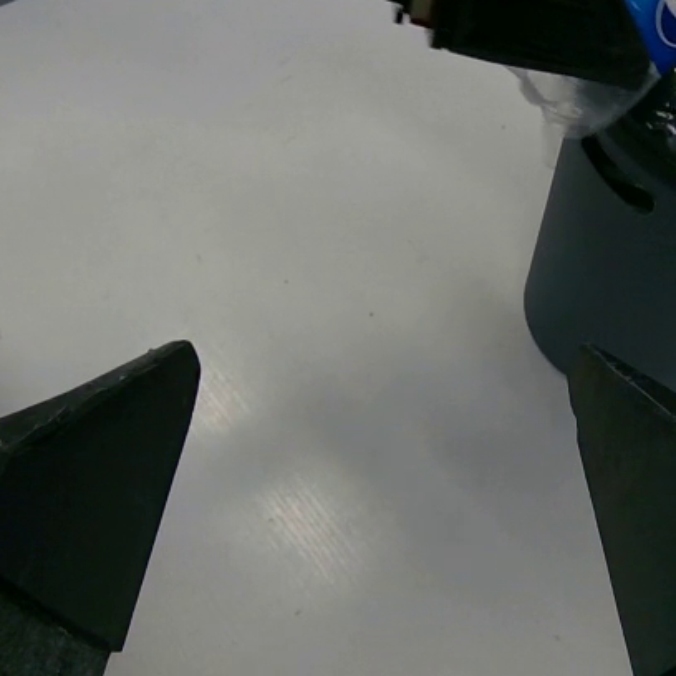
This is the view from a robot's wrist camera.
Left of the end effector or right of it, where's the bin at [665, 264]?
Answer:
Right.
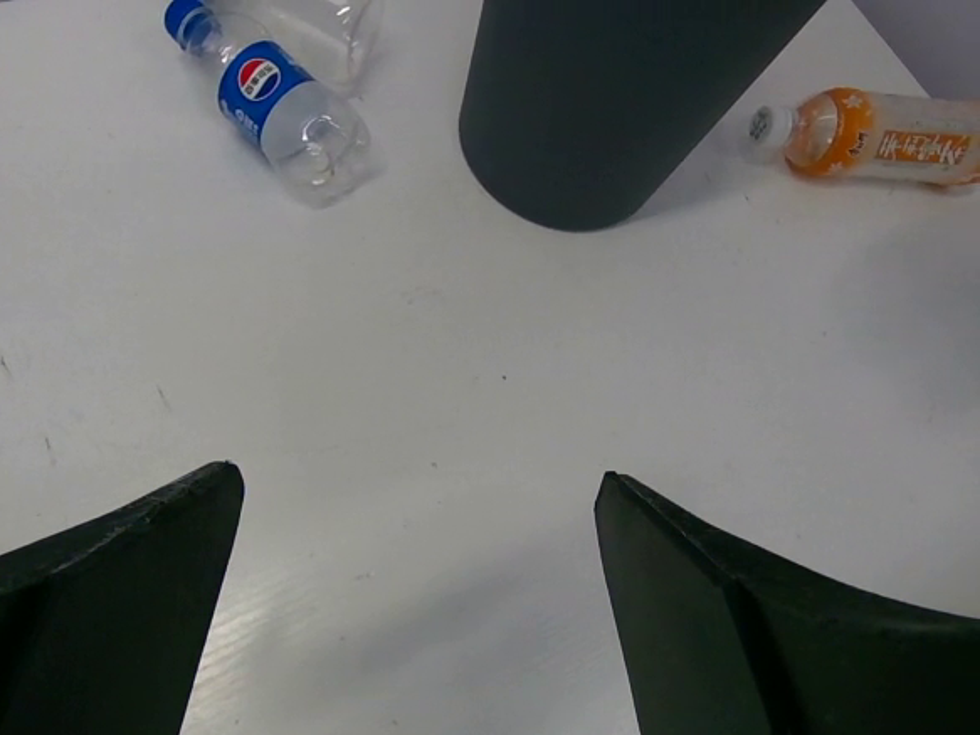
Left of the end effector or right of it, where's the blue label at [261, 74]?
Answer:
Left.
